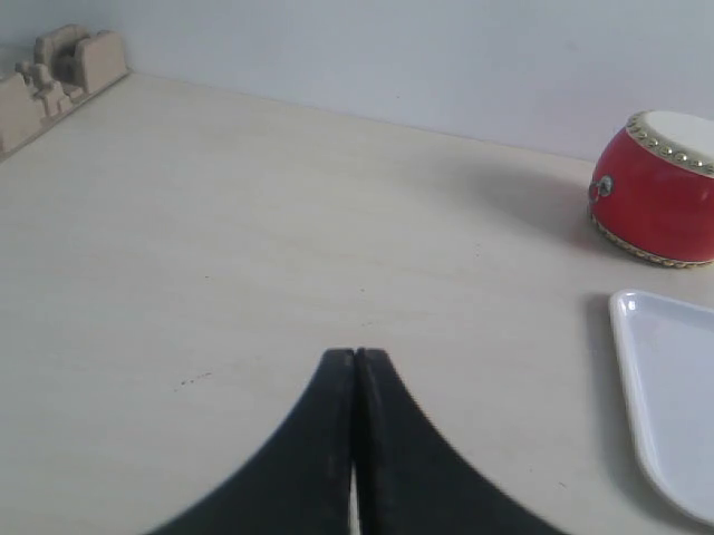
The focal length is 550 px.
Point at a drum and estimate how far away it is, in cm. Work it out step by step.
Position in the image: (650, 194)
Edge pixels: (651, 112), (651, 260)
Span in pixels = 260 − 112 = 148 px
Physical span ≈ 13.6 cm
Depth = focal length × physical span ÷ span in pixels = 550 × 13.6 ÷ 148 = 50.5 cm
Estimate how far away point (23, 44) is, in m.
0.679
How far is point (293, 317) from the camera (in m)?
0.377
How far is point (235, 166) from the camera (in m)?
0.533
